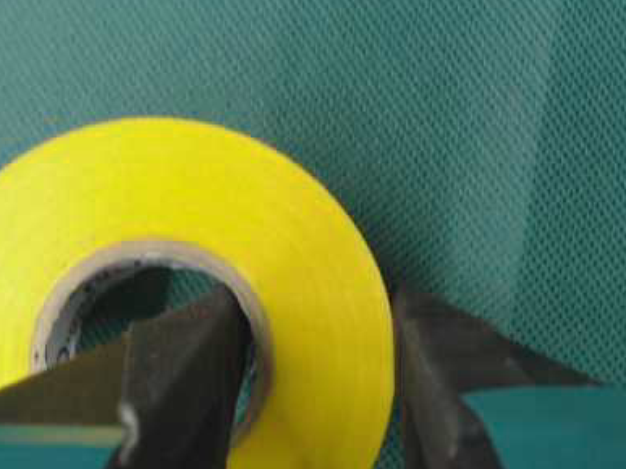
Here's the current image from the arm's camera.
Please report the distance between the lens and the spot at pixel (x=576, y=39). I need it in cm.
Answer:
I'd estimate 18.3cm.
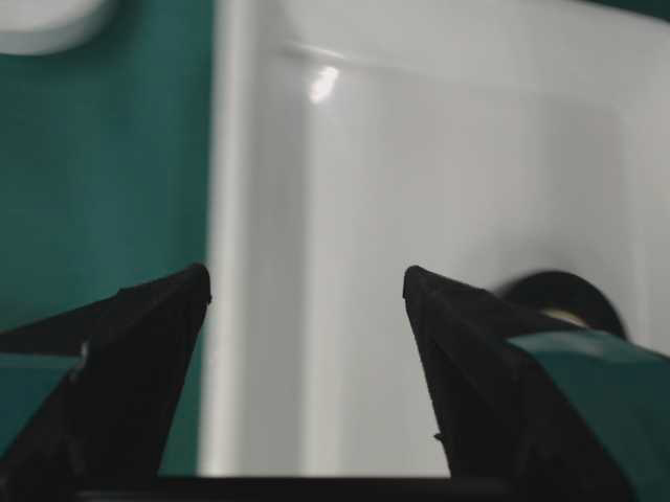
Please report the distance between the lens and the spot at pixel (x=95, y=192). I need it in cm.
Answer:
I'd estimate 25.9cm.
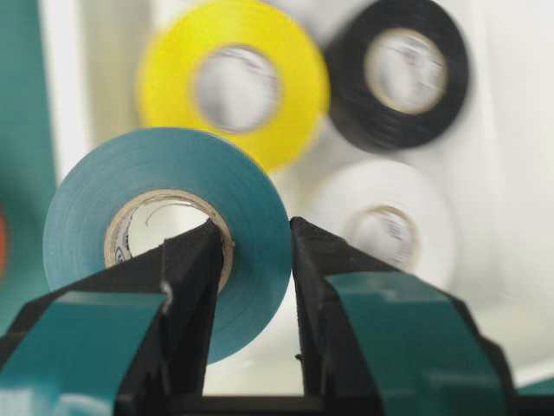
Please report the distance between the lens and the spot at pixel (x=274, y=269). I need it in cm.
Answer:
I'd estimate 14.4cm.
